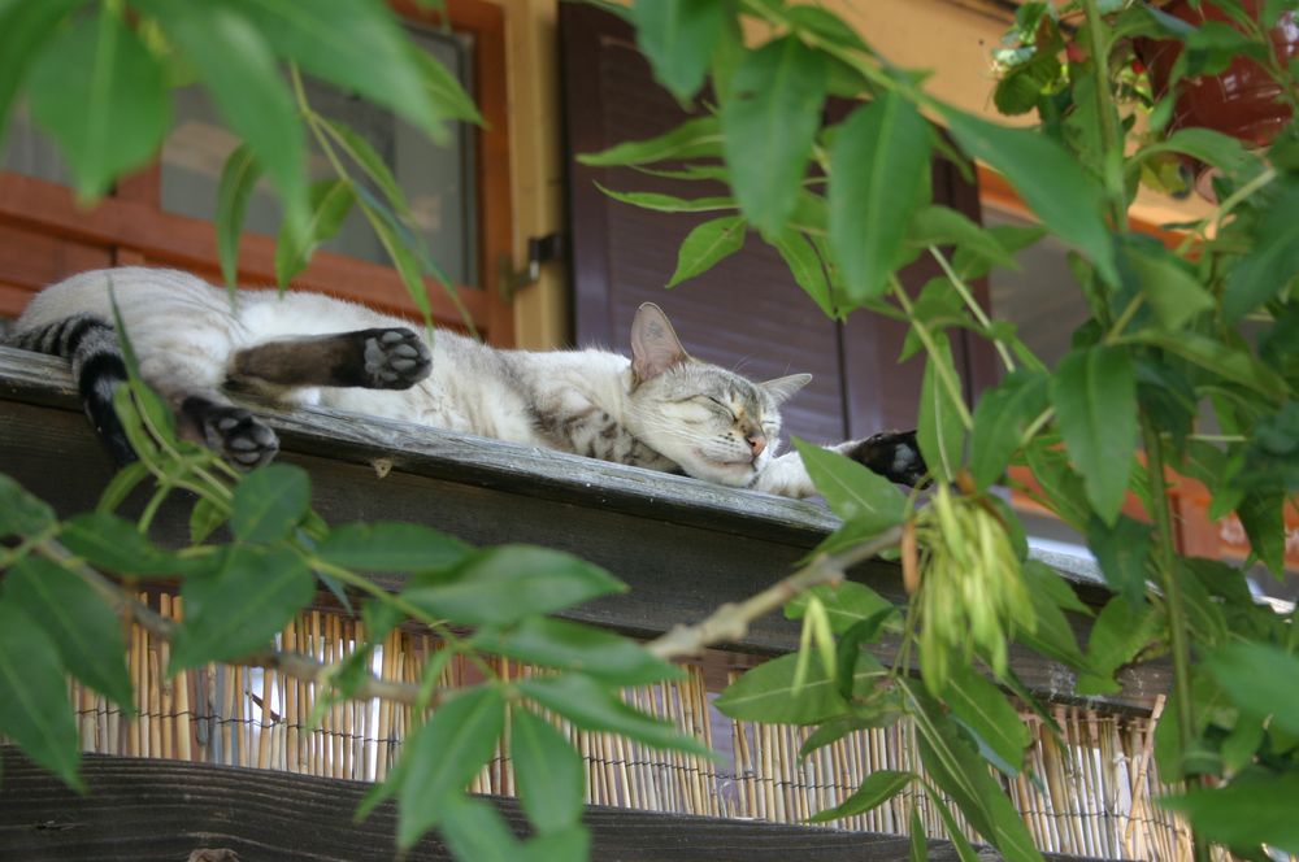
**Question:** Test: the green seed pod cluster near x=968, y=587 width greater than 0.1 meters? Return JSON.
**Answer:** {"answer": false}

**Question:** Looking at this picture, how long is the green seed pod cluster near x=968, y=587? In m, please. A rough figure will do. Return JSON.
**Answer:** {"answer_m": 0.1}

**Question:** How long is the green leaf near x=512, y=587, measured along its longest visible side? In m, please. A rough figure will do. Return JSON.
**Answer:** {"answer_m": 0.1}

